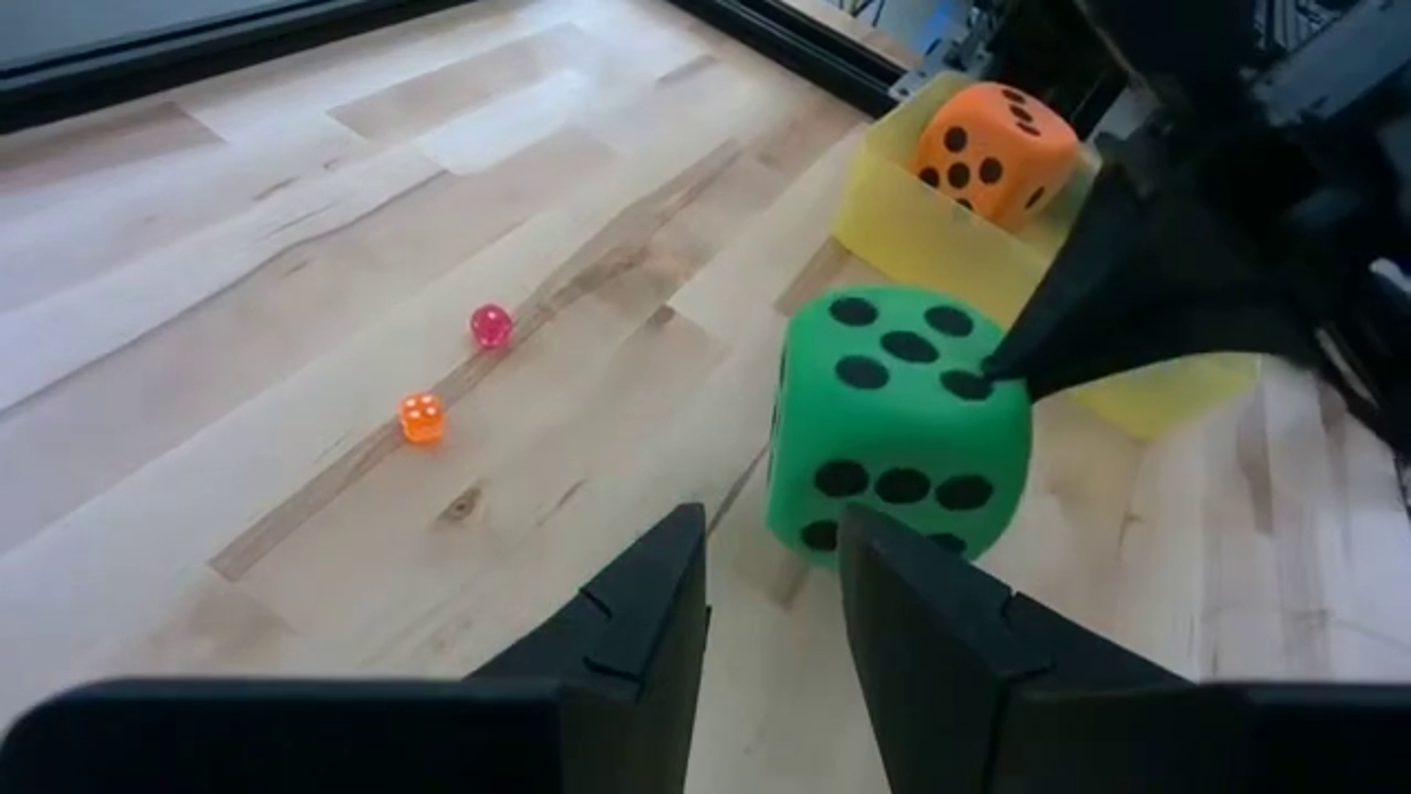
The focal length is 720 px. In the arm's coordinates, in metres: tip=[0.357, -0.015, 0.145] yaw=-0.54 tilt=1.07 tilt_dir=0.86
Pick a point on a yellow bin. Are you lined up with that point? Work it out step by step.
Yellow bin: pixel (905, 228)
Spot straight below the gripper: (594, 775)
Error right in the picture ≈ 0.149 m
Error up in the picture ≈ 0.302 m
Picture right, in the arm's axes = (cos(yaw), sin(yaw)) = (cos(-0.54), sin(-0.54)) = (0.858, -0.514)
Picture up, in the arm's axes = (-sin(yaw), cos(yaw)) = (0.514, 0.858)
Move = error right × picture right + error up × picture up = 0.149 × (0.858, -0.514) + 0.302 × (0.514, 0.858) = (0.283, 0.183) m
New position = tip + move = (0.357, -0.015) + (0.283, 0.183) = (0.640, 0.168) m
Distance to move = √(0.283² + 0.183²) = 0.337 m
Lined up (within 0.02 m)? 0.337 ≥ 0.02, so no
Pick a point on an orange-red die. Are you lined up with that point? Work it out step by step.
Orange-red die: pixel (997, 153)
Spot straight below the gripper: (594, 775)
Error right in the picture ≈ 0.202 m
Error up in the picture ≈ 0.352 m
Picture right, in the arm's axes = (cos(yaw), sin(yaw)) = (cos(-0.54), sin(-0.54)) = (0.858, -0.514)
Picture up, in the arm's axes = (-sin(yaw), cos(yaw)) = (0.514, 0.858)
Move = error right × picture right + error up × picture up = 0.202 × (0.858, -0.514) + 0.352 × (0.514, 0.858) = (0.354, 0.198) m
New position = tip + move = (0.357, -0.015) + (0.354, 0.198) = (0.711, 0.183) m
Distance to move = √(0.354² + 0.198²) = 0.406 m
Lined up (within 0.02 m)? 0.406 ≥ 0.02, so no
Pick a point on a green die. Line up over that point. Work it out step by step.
Green die: pixel (905, 437)
Spot straight below the gripper: (594, 775)
Error right in the picture ≈ 0.067 m
Error up in the picture ≈ 0.074 m
Picture right, in the arm's axes = (cos(yaw), sin(yaw)) = (cos(-0.54), sin(-0.54)) = (0.858, -0.514)
Picture up, in the arm's axes = (-sin(yaw), cos(yaw)) = (0.514, 0.858)
Move = error right × picture right + error up × picture up = 0.067 × (0.858, -0.514) + 0.074 × (0.514, 0.858) = (0.096, 0.029) m
New position = tip + move = (0.357, -0.015) + (0.096, 0.029) = (0.453, 0.014) m
Distance to move = √(0.096² + 0.029²) = 0.100 m
Lined up before the move (within 0.02 m)? 0.100 ≥ 0.02, so no
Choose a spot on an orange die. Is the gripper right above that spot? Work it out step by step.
Orange die: pixel (424, 415)
Spot straight below the gripper: (594, 775)
Error right in the picture ≈ -0.083 m
Error up in the picture ≈ 0.121 m
Picture right, in the arm's axes = (cos(yaw), sin(yaw)) = (cos(-0.54), sin(-0.54)) = (0.858, -0.514)
Picture up, in the arm's axes = (-sin(yaw), cos(yaw)) = (0.514, 0.858)
Move = error right × picture right + error up × picture up = -0.083 × (0.858, -0.514) + 0.121 × (0.514, 0.858) = (-0.009, 0.146) m
New position = tip + move = (0.357, -0.015) + (-0.009, 0.146) = (0.348, 0.131) m
Distance to move = √((-0.009)² + 0.146²) = 0.146 m
Lined up (within 0.02 m)? 0.146 ≥ 0.02, so no
